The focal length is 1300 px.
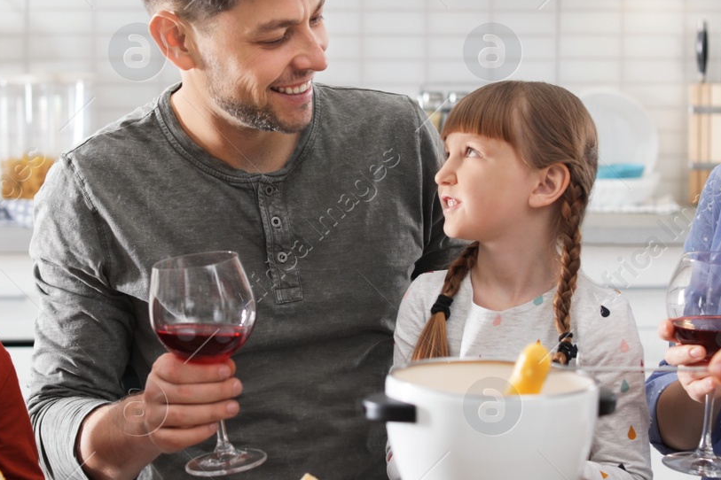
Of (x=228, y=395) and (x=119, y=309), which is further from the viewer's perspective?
(x=119, y=309)

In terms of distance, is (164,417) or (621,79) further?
(621,79)

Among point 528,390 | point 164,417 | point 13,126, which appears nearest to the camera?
point 528,390

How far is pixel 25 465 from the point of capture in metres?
1.61

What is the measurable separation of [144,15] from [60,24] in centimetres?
25

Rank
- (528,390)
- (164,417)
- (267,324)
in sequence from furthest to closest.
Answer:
(267,324) > (164,417) > (528,390)

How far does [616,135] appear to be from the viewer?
12.6 ft

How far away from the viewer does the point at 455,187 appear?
1.80m

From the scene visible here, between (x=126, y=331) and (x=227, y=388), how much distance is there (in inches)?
21.3

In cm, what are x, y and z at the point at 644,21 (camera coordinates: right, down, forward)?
(84, -65, 389)

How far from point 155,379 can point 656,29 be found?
2873 mm

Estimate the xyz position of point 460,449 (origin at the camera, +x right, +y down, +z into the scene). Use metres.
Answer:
(0.08, 0.17, 1.04)

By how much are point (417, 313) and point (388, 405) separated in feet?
2.51

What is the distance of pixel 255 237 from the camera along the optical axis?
1832 millimetres

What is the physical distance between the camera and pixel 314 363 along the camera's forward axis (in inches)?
71.9

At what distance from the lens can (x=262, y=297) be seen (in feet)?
5.96

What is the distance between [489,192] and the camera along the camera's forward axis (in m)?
1.79

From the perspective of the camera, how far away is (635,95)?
3912 millimetres

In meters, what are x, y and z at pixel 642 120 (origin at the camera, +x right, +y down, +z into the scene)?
(0.83, -0.35, 3.85)

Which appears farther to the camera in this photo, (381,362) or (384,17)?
(384,17)

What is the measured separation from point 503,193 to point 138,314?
542 mm

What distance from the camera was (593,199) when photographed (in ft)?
11.6

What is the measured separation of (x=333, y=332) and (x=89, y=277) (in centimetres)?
35
